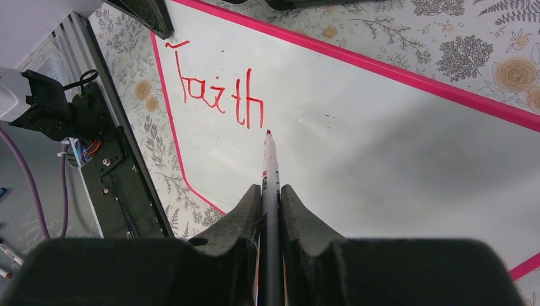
the board @ (395, 146) observed depth:
18.2 centimeters.
the point at (231, 68) observed depth:
22.9 centimeters.
the marker @ (270, 159) observed depth:
16.1 centimeters.
the point at (48, 90) observed depth:
43.2 centimeters.
